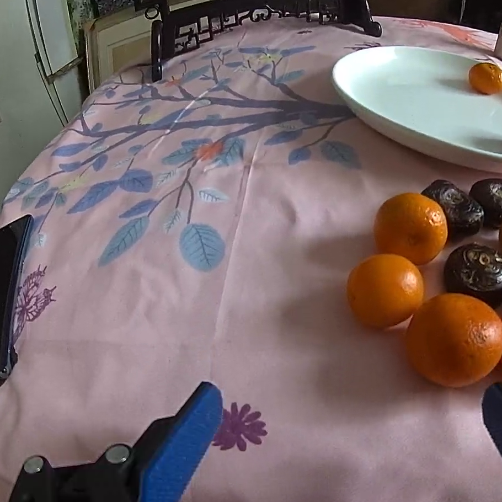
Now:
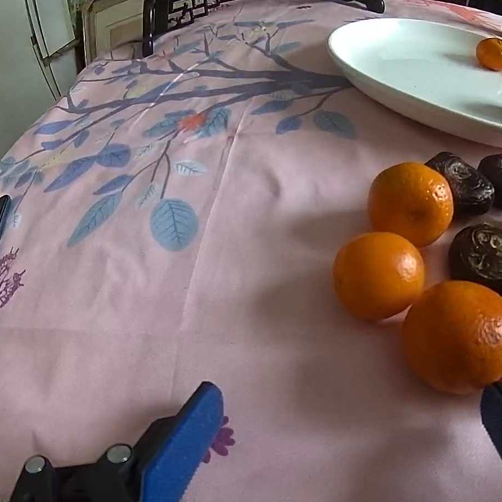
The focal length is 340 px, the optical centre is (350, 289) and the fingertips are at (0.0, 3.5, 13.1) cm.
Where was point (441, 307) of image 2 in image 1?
[437, 316]
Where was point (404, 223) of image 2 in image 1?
[405, 246]
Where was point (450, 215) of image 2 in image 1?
[445, 238]
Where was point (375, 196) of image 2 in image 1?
[381, 223]
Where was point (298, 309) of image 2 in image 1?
[317, 321]
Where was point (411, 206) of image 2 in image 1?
[411, 231]
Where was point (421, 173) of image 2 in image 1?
[420, 203]
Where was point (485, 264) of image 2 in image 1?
[475, 278]
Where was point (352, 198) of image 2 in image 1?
[360, 224]
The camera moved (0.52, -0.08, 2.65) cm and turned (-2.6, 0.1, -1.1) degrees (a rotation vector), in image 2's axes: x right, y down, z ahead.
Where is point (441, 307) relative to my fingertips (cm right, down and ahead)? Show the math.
In image 1: (437, 316)
Lens distortion: small
With the camera's turn undone = (437, 316) rotated by (2.6, -0.1, 1.1) degrees = (436, 302)
Parallax in x = 436 − 441 = -5 px, too small to triangulate
Depth by eye ≈ 11.2 cm
Right of the camera = (x − centre x) × depth ÷ focal length = (441 − 350) × 11.2 ÷ 340 = 3.0 cm
Down from the camera = (y − centre y) × depth ÷ focal length = (307 − 289) × 11.2 ÷ 340 = 0.6 cm
Offset = (right, down, depth) − fingertips = (3.0, 0.6, 11.2) − (0.0, 3.5, 13.1) = (3.0, -2.9, -1.9) cm
Between the fingers? no
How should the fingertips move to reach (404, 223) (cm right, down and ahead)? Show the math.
In image 1: (405, 246)
Lens distortion: small
With the camera's turn undone = (405, 246) rotated by (2.6, -0.1, 1.1) degrees = (406, 231)
Parallax in y = 231 − 223 = 8 px, too small to triangulate
Depth by eye ≈ 14.4 cm
Right of the camera = (x − centre x) × depth ÷ focal length = (404 − 350) × 14.4 ÷ 340 = 2.3 cm
Down from the camera = (y − centre y) × depth ÷ focal length = (223 − 289) × 14.4 ÷ 340 = -2.8 cm
Offset = (right, down, depth) − fingertips = (2.3, -2.8, 14.4) − (0.0, 3.5, 13.1) = (2.3, -6.3, 1.3) cm
Between the fingers? no
